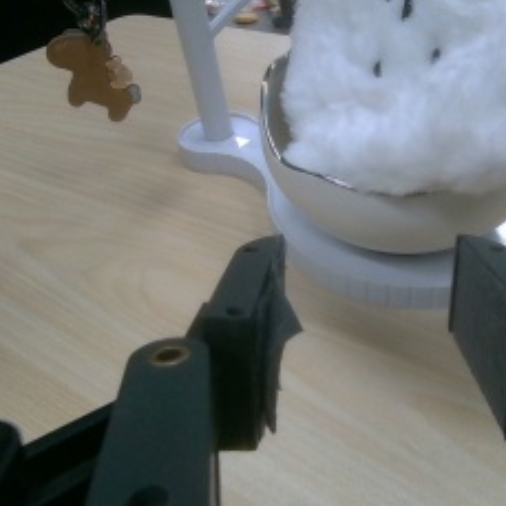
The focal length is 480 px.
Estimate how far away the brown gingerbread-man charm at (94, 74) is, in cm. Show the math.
True span ≈ 3.2 cm
Opposite edges: (70, 88), (120, 60)
Span in pixels = √((120 − 70)² + (88 − 60)²) = 57 px
Depth = focal length × true span / span in pixels = 480 × 3.2 / 57 = 26.9 cm
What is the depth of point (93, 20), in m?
0.255
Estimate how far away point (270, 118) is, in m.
0.216
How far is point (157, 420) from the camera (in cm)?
5.7
